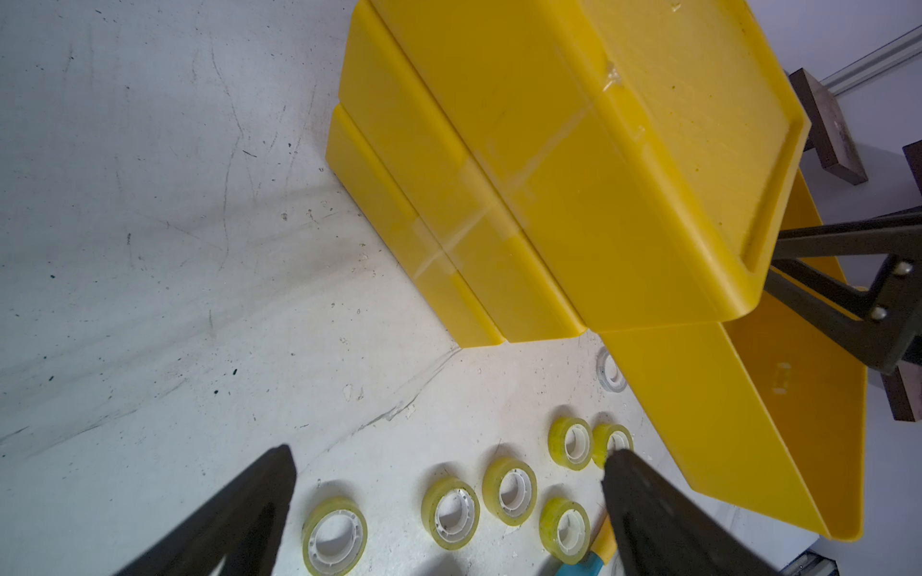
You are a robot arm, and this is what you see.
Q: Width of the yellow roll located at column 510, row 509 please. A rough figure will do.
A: 5 cm
